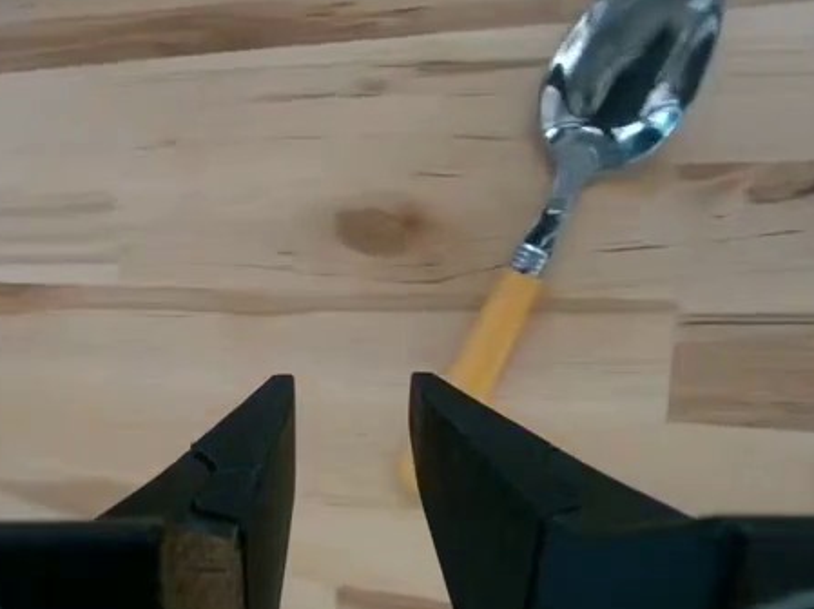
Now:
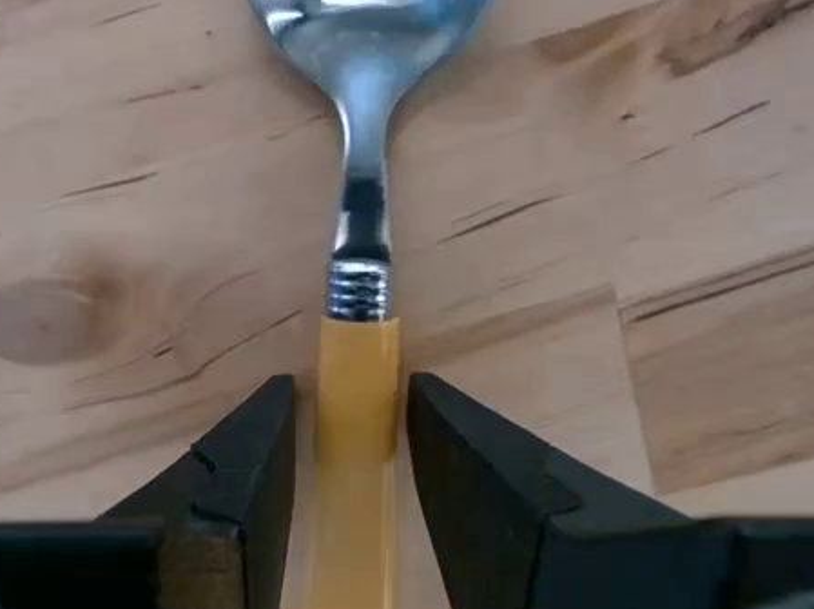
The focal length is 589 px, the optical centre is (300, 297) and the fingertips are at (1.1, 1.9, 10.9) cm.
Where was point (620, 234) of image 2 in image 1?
[693, 276]
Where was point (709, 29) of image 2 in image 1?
[781, 184]
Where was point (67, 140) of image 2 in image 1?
[418, 146]
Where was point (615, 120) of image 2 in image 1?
[710, 216]
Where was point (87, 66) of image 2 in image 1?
[441, 114]
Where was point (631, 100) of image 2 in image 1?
[723, 209]
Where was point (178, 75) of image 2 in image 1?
[485, 131]
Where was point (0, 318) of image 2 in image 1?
[350, 223]
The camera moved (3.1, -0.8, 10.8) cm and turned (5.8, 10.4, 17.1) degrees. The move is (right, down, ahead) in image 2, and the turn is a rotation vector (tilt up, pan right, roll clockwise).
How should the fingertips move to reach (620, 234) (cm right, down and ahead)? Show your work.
In image 1: (693, 276)
Lens distortion: small
Without the rotation = (693, 276) rotated by (-5.8, -10.4, -17.1) degrees = (541, 246)
Disparity in x = 541 - 620 = -79 px
Pixels from centre = 541 - 300 = 241 px
Depth = (focal length × move right - pixels from centre × move ahead) / disparity = (589 × 3.1 - 241 × 10.8) / (-79) = (1825.9 - 2602.8) / (-79) = -776.9 / (-79) = 9.8 cm
Right of the camera = (x - centre x) × depth / focal length = (620 - 300) × 9.8 / 589 = 5.3 cm
Down from the camera = (y - centre y) × depth / focal length = (234 - 297) × 9.8 / 589 = -1.0 cm
Offset = (right, down, depth) - fingertips = (5.3, -1.0, 9.8) - (1.1, 1.9, 10.9) = (4.2, -2.9, -1.1) cm
Between the fingers? no
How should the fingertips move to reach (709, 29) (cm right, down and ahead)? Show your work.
In image 1: (781, 184)
Lens distortion: small
Without the rotation = (781, 184) rotated by (-5.8, -10.4, -17.1) degrees = (580, 150)
Disparity in x = 580 - 709 = -129 px
Pixels from centre = 580 - 300 = 280 px
Depth = (focal length × move right - pixels from centre × move ahead) / disparity = (589 × 3.1 - 280 × 10.8) / (-129) = (1825.9 - 3024) / (-129) = -1198.1 / (-129) = 9.3 cm
Right of the camera = (x - centre x) × depth / focal length = (709 - 300) × 9.3 / 589 = 6.5 cm
Down from the camera = (y - centre y) × depth / focal length = (29 - 297) × 9.3 / 589 = -4.2 cm
Offset = (right, down, depth) - fingertips = (6.5, -4.2, 9.3) - (1.1, 1.9, 10.9) = (5.4, -6.1, -1.6) cm
Between the fingers? no
